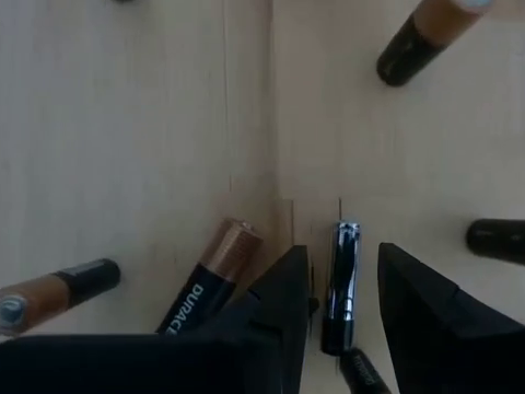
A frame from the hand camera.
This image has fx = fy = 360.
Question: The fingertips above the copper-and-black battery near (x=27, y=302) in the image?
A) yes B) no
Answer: A

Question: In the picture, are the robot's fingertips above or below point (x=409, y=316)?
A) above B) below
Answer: A

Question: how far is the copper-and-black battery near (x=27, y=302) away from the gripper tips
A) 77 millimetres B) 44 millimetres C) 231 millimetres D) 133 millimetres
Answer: A

